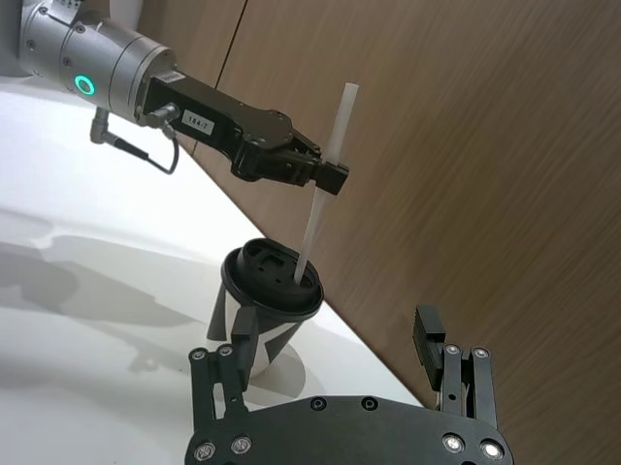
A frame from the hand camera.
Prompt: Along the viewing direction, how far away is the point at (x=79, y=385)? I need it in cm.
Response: 27.4 centimetres

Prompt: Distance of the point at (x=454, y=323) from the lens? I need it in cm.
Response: 39.9 centimetres

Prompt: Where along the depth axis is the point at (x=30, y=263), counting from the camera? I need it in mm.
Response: 346 millimetres

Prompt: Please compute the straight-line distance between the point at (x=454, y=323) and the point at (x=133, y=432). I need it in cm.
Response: 30.9 centimetres

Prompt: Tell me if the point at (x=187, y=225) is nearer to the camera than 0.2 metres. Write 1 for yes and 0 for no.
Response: 0

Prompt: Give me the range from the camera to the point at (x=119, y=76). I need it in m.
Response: 0.238 metres

